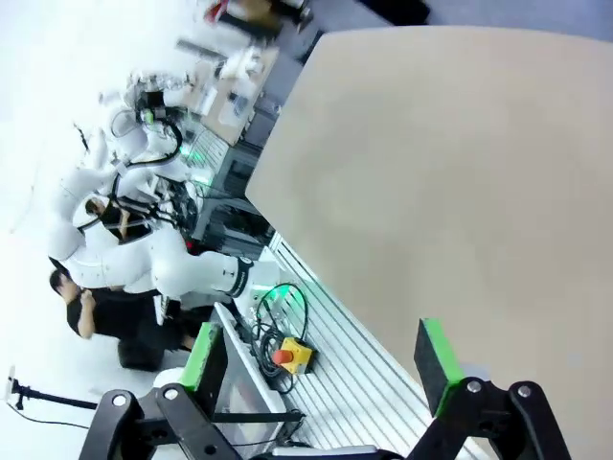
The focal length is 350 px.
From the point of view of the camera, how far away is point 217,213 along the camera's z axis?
2.344 metres

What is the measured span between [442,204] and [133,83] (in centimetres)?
86.6

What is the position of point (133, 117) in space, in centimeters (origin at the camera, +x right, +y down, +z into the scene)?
(-49.8, -34.1, 86.6)

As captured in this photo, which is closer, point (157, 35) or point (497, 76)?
point (497, 76)

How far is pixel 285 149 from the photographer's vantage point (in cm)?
98.8

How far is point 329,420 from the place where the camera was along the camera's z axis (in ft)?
2.538

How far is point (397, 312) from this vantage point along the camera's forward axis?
530mm

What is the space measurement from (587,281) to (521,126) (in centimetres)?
24.1

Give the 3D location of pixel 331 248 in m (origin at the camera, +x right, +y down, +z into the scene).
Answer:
(0.049, 0.025, 0.704)

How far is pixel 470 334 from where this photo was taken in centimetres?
41.9

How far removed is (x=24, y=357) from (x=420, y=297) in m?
2.823

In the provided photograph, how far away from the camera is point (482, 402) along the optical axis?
9.4 cm

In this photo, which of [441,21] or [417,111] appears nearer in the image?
[417,111]

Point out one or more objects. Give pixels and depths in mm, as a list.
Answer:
- red button [288, 357]: 840 mm

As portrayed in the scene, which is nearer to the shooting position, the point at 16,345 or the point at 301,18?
the point at 16,345

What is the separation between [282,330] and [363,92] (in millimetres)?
701

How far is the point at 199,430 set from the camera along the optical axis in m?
0.085

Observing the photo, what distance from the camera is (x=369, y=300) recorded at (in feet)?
1.924
